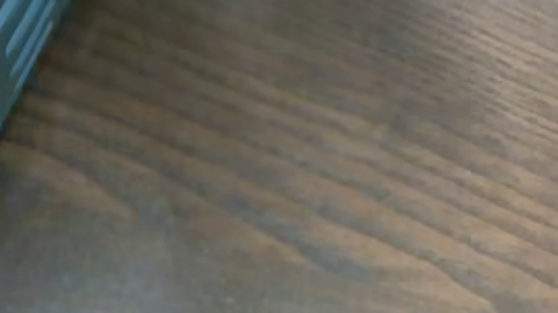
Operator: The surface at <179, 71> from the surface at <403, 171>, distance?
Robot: Roughly 10.5 cm
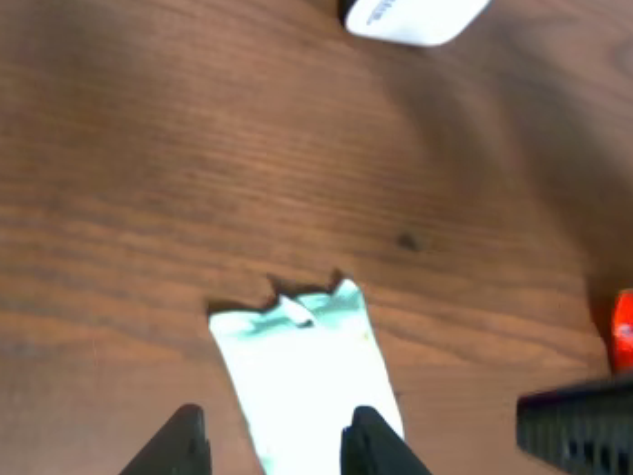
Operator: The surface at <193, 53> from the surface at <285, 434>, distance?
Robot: Roughly 21.3 cm
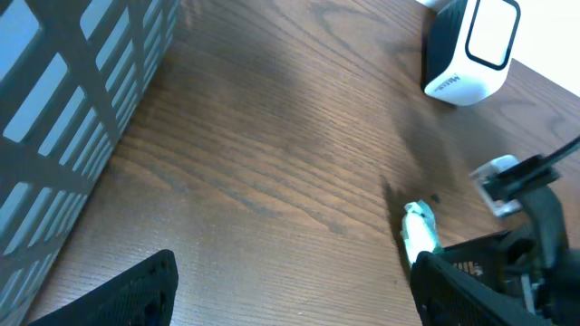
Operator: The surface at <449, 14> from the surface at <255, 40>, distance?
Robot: Roughly 25.0 cm
